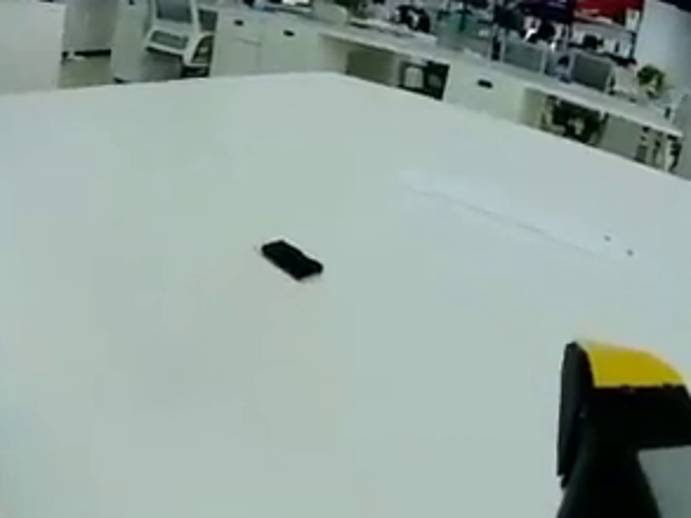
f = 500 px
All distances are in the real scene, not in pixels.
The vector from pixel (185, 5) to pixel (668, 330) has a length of 3255 millimeters.
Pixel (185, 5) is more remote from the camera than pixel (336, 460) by 2582 millimeters.
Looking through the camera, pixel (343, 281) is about 348 millimeters away.
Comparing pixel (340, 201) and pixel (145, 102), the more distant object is pixel (145, 102).
